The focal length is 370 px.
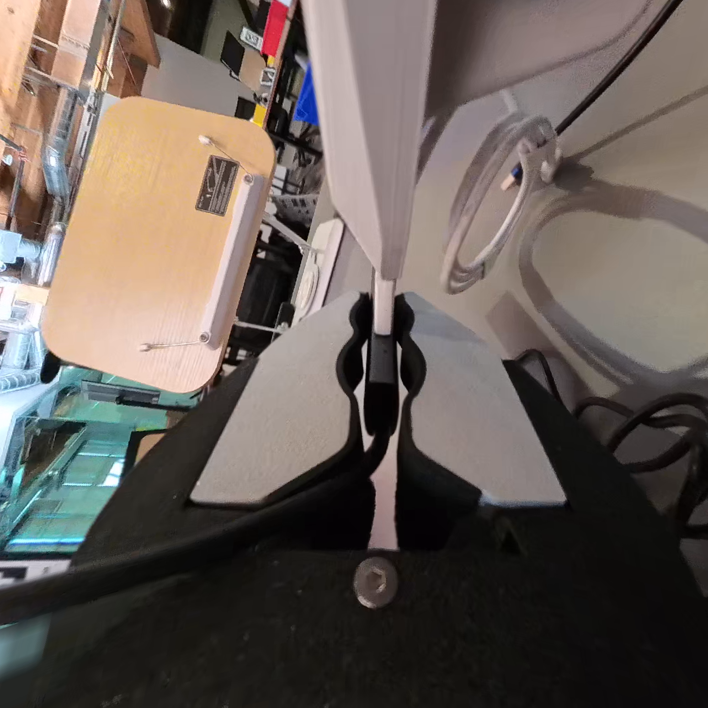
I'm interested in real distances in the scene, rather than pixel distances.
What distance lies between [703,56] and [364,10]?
164 mm

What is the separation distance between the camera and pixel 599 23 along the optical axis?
5.5 cm

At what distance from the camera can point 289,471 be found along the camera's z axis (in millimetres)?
70

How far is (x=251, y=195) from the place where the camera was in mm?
426

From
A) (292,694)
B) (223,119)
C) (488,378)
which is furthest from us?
(223,119)

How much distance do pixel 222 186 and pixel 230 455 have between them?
0.458m

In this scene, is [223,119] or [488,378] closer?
[488,378]

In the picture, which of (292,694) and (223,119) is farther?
(223,119)

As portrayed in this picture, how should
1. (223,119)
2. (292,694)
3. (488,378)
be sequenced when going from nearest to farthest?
(292,694) → (488,378) → (223,119)

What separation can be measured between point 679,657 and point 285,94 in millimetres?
4871

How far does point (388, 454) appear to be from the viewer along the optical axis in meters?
0.272

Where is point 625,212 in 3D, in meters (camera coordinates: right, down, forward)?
(0.112, -0.059, 0.138)

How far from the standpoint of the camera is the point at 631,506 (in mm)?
60

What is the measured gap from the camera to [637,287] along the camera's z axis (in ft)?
0.424

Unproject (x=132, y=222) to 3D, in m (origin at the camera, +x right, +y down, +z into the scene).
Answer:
(-0.271, -0.167, 0.468)

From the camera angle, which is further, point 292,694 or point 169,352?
point 169,352

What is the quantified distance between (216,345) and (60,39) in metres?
6.031

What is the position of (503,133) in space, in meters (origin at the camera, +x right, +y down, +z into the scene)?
(0.060, -0.089, 0.135)

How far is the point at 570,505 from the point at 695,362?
9.0cm

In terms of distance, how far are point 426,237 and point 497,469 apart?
9.76 inches

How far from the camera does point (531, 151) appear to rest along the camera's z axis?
6.10 inches

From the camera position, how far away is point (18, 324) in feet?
14.746

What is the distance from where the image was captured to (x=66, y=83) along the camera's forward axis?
4.165m
